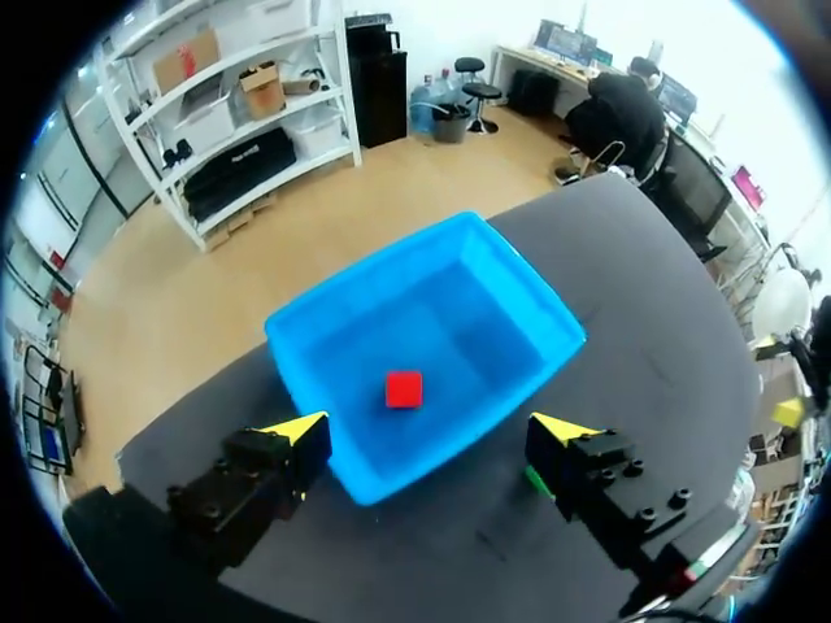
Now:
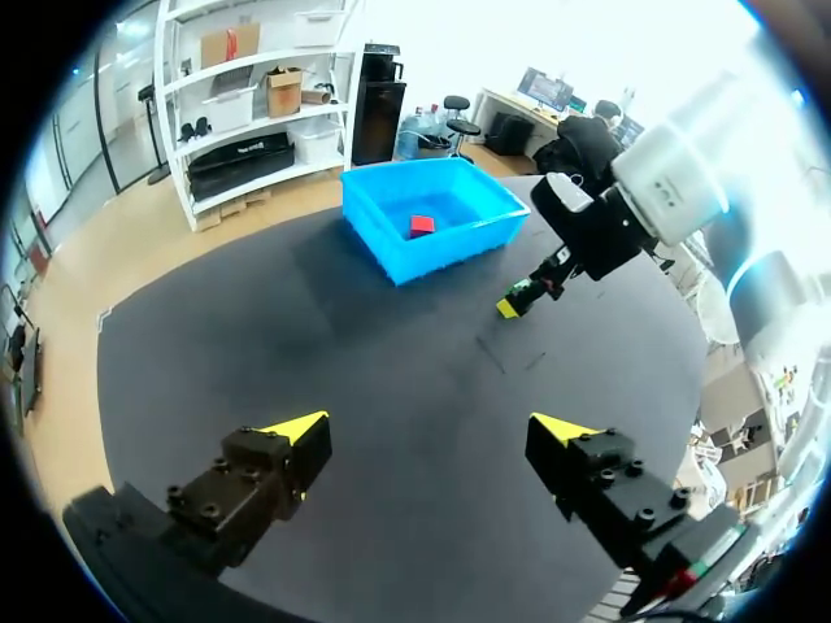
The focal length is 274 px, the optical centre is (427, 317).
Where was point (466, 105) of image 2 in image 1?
[481, 66]
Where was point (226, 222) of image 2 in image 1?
[235, 236]
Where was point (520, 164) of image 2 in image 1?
[550, 125]
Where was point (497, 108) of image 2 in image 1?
[516, 65]
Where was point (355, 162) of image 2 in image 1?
[365, 146]
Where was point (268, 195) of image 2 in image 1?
[274, 199]
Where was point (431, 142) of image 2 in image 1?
[448, 111]
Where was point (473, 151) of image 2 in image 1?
[496, 114]
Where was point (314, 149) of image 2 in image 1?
[315, 142]
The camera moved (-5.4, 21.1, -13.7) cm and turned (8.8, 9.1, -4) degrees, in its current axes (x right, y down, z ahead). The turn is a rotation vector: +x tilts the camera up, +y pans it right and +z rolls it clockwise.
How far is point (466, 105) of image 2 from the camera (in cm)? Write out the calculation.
Match in image 1: (481, 66)
Lens distortion: too large to triangulate
Depth ≈ 182.7 cm
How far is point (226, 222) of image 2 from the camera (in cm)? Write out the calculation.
Match in image 1: (235, 236)
Lens distortion: too large to triangulate
Depth ≈ 123.6 cm
